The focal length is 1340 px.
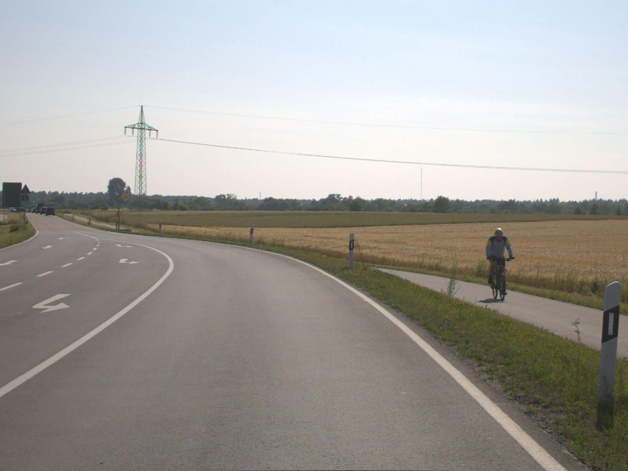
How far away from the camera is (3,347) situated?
15664 mm

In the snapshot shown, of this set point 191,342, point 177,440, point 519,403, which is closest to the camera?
point 177,440

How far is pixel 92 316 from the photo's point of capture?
2029cm

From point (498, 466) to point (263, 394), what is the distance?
3.76 m

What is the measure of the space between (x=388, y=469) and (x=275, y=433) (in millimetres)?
1453

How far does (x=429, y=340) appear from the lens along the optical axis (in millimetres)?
16279

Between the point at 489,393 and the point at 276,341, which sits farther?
the point at 276,341

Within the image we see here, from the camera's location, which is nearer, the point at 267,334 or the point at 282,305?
the point at 267,334

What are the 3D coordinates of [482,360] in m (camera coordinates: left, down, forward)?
(-1.78, 1.31, 14.19)

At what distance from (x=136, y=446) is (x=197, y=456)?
560 millimetres

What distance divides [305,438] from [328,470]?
1.27 metres

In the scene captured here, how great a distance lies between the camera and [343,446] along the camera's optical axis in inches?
349

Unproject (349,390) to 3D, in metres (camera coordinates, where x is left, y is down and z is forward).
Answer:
(-0.31, 1.34, 11.73)

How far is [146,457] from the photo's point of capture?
8637 mm

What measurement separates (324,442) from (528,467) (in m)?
1.48

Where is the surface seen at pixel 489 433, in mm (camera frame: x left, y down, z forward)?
(-1235, 1382, 9438)

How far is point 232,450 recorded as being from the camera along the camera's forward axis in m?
8.87

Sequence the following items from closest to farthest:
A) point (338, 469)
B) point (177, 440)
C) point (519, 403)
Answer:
point (338, 469) → point (177, 440) → point (519, 403)

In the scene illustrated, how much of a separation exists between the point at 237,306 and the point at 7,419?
39.4ft

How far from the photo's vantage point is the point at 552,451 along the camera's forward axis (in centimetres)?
883

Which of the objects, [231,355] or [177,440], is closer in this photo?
[177,440]

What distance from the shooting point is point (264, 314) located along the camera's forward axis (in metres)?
20.3

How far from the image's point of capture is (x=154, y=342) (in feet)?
53.0
